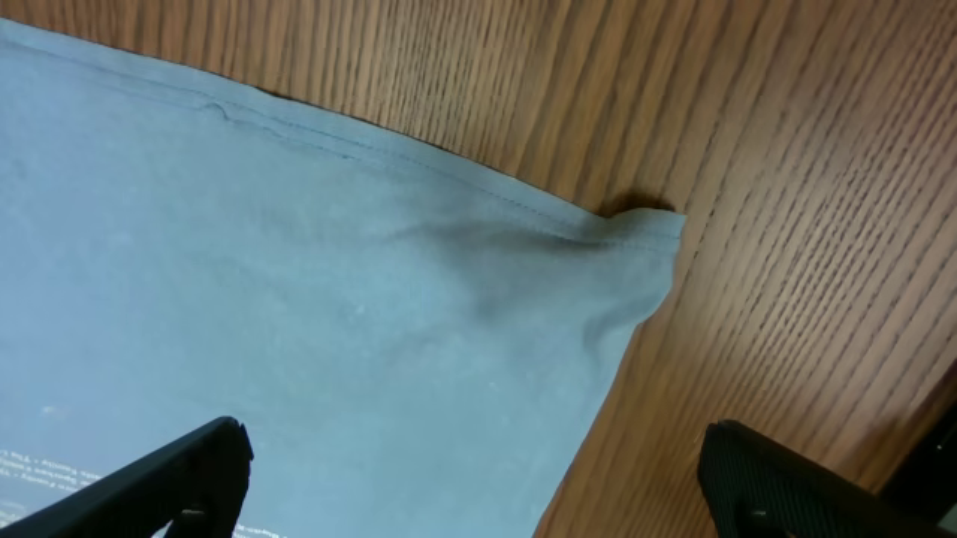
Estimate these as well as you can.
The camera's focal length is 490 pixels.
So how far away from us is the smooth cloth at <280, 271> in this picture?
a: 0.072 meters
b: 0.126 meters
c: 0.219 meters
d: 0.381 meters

c

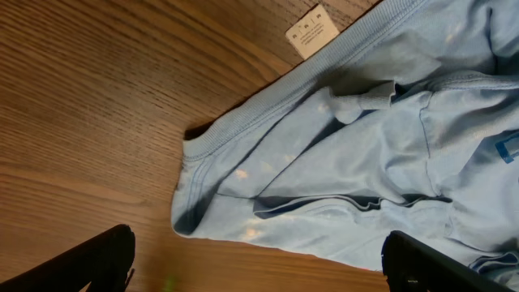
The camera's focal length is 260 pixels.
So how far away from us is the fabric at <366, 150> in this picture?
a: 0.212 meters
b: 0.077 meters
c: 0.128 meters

a

